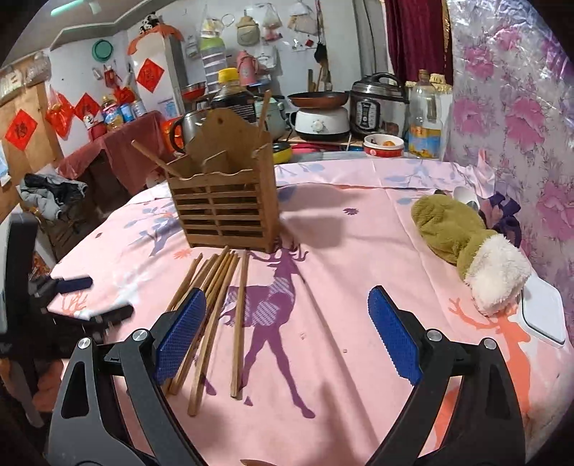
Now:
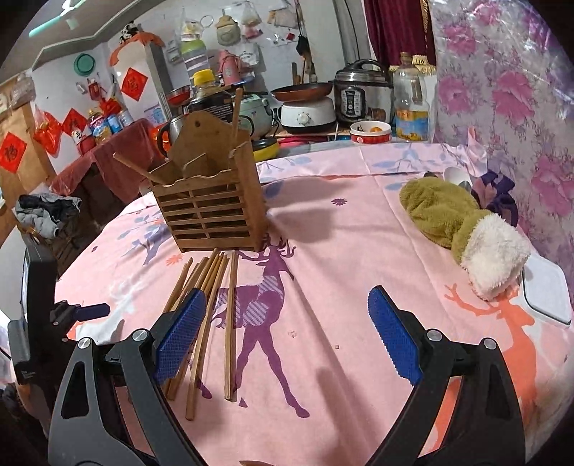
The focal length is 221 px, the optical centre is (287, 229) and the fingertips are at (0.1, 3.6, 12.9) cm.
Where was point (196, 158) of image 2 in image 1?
[215, 154]
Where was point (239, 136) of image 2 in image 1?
[262, 137]
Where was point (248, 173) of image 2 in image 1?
[267, 175]
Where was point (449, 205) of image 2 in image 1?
[457, 223]
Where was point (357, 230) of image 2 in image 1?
[368, 240]
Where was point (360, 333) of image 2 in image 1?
[368, 339]
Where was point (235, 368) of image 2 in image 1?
[242, 367]
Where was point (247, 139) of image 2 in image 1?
[269, 141]
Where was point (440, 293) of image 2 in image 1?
[444, 306]
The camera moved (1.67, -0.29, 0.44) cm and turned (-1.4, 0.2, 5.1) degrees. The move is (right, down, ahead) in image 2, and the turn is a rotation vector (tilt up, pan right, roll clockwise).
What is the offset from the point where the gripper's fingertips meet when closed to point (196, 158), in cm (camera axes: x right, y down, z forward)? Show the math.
Same point in image 1: (215, 154)
Lens distortion: too large to triangulate
Depth by eye ≈ 29.8 cm
Right of the camera ≈ -13.6 cm
Down from the camera ≈ -10.6 cm
From the fingertips = (right, down, depth) − fingertips = (-13.6, -10.6, 29.8) − (0.1, 3.6, 12.9) = (-13.7, -14.2, 16.9) cm
Would closing now pinch that exact spot? no
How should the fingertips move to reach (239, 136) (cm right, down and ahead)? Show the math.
Same point in image 1: (262, 137)
Lens distortion: too large to triangulate
Depth by eye ≈ 26.9 cm
Right of the camera ≈ -6.3 cm
Down from the camera ≈ -12.2 cm
From the fingertips = (right, down, depth) − fingertips = (-6.3, -12.2, 26.9) − (0.1, 3.6, 12.9) = (-6.4, -15.8, 14.0) cm
Would closing now pinch that exact spot? no
